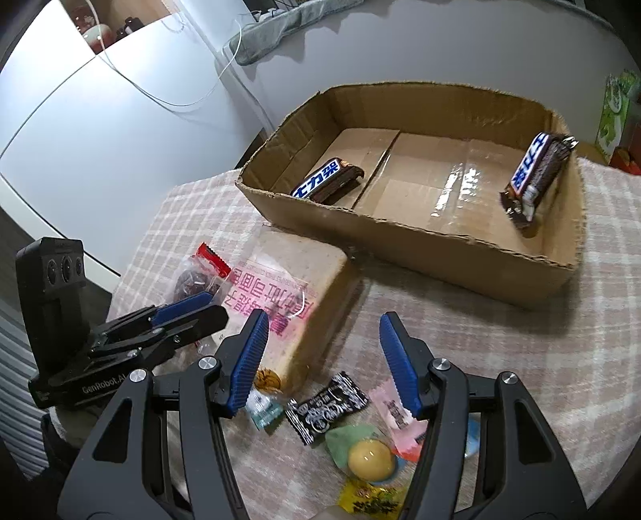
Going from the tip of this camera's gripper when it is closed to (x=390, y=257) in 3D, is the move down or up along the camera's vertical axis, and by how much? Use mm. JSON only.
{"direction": "up", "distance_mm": 34}

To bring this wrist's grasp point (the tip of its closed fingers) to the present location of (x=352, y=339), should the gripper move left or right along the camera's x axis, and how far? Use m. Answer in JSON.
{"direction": "right", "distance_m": 0.020}

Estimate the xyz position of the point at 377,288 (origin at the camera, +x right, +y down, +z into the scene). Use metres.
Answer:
(0.040, 0.025, 0.173)

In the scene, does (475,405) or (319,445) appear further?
(319,445)

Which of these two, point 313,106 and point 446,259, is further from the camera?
point 313,106

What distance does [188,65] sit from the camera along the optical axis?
17.35 inches

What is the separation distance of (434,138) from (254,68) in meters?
0.609

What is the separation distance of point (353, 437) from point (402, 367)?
3.17 inches

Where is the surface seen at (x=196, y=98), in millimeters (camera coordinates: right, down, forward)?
(-329, -405, 493)

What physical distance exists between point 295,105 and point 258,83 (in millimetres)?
136

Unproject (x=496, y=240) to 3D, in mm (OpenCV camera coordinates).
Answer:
(124, -9, 143)

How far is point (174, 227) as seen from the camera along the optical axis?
13.89 inches

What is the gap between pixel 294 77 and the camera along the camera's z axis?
55.6cm

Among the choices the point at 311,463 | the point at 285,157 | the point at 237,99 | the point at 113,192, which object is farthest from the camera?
the point at 237,99

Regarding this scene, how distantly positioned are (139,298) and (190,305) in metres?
0.206

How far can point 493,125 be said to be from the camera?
169mm

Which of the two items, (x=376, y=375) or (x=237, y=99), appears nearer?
(x=376, y=375)

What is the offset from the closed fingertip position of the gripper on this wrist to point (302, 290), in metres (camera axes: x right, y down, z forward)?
(-0.013, -0.013, 0.027)

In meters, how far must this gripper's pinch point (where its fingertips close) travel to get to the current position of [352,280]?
0.052

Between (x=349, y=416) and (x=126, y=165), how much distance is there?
55.9cm

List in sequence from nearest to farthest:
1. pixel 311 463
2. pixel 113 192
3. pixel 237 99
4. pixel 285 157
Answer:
pixel 311 463, pixel 285 157, pixel 113 192, pixel 237 99

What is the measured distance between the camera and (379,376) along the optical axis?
0.140m

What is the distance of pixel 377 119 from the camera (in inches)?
9.81

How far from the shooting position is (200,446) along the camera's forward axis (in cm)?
4.1

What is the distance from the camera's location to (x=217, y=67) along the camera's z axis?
521 millimetres

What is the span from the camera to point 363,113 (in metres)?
0.252

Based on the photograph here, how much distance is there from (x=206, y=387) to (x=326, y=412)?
0.094 metres
